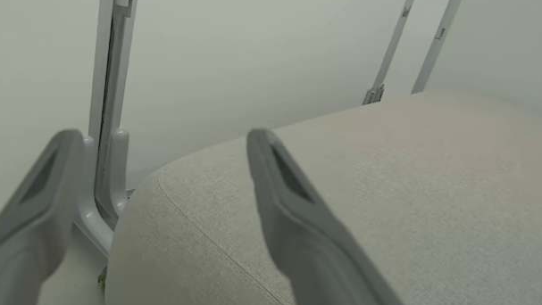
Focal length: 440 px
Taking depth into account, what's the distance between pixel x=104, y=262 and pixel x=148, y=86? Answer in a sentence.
The 3D distance between pixel x=104, y=262 and pixel x=148, y=86 comes to 36.1 cm.
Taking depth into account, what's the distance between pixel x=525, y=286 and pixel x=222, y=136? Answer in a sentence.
The 3D distance between pixel x=525, y=286 and pixel x=222, y=136 comes to 71.1 cm.
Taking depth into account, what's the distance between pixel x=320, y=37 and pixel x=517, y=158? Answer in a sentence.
The 3D distance between pixel x=320, y=37 and pixel x=517, y=158 comes to 57.2 cm.
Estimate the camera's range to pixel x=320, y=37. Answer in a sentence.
From the viewpoint of this photo, pixel x=320, y=37 is 118.3 cm away.
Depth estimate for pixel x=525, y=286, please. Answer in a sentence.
Pixel x=525, y=286 is at a depth of 49.8 cm.
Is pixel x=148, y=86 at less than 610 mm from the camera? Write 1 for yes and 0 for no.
0
